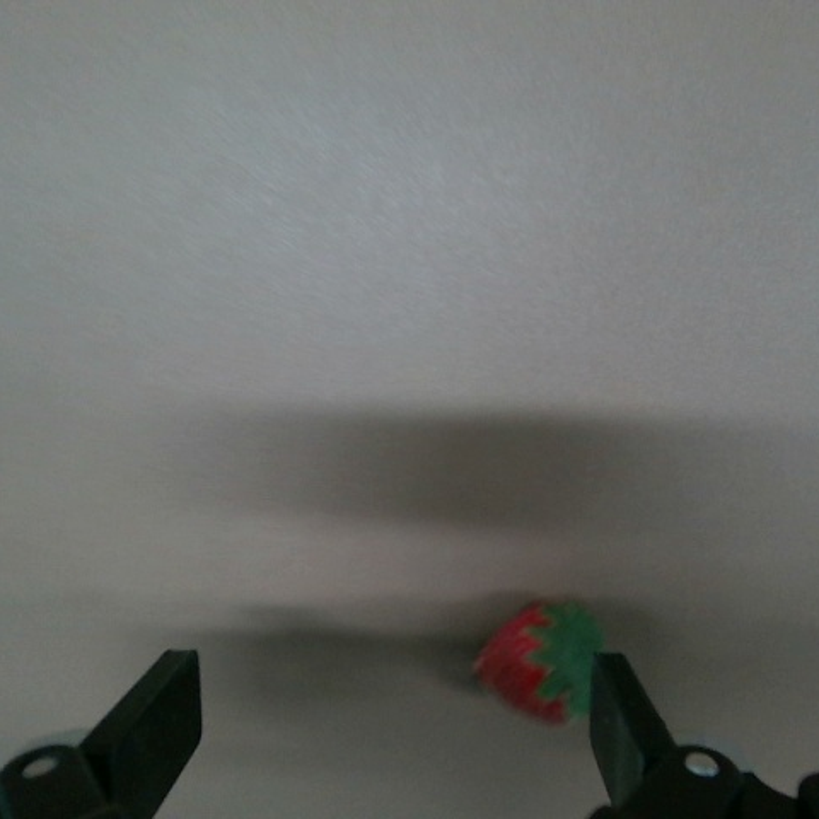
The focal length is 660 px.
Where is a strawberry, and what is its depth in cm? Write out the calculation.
Pixel: (533, 664)
Opposite edges: (526, 712), (549, 602)
Span in the image = sqrt((549 - 526)**2 + (712 - 602)**2) = 112 px
Actual span ~ 3.0 cm
Depth = focal length * actual span / span in the image = 660 * 3.0 / 112 = 17.7 cm
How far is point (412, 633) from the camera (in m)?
0.190
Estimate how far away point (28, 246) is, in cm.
17.7
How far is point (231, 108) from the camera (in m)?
0.172
